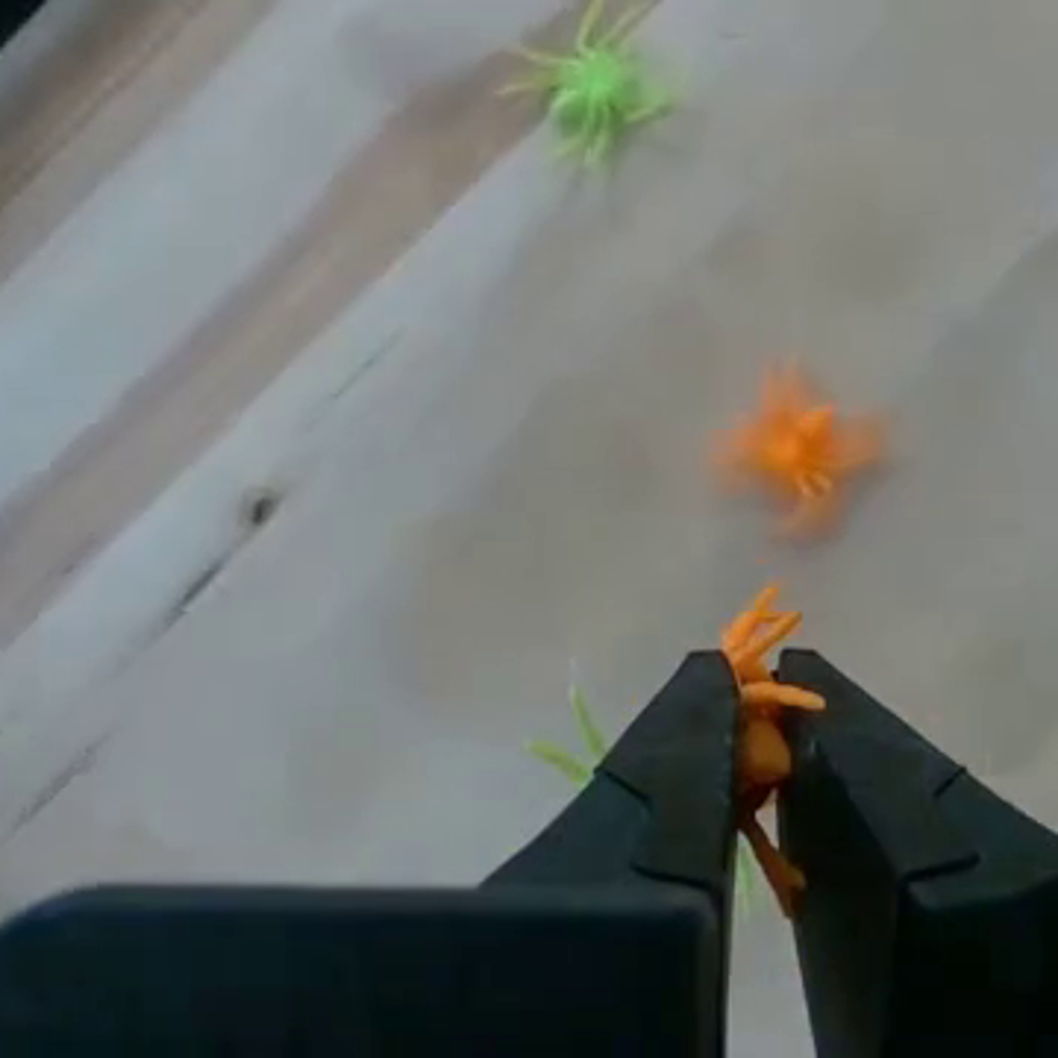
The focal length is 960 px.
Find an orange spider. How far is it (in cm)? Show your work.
Location: (794, 451)
Opposite edges: (747, 421), (840, 484)
Span in pixels = √((840 − 747)² + (484 − 421)²) = 112 px
Physical span ≈ 2.2 cm
Distance from the camera = focal length × physical span ÷ span in pixels = 960 × 2.2 ÷ 112 = 18.9 cm
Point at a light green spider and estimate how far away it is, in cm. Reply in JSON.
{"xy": [606, 98], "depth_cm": 18.7}
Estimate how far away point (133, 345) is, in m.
0.195
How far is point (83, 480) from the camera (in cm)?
19.6
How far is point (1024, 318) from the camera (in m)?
0.181
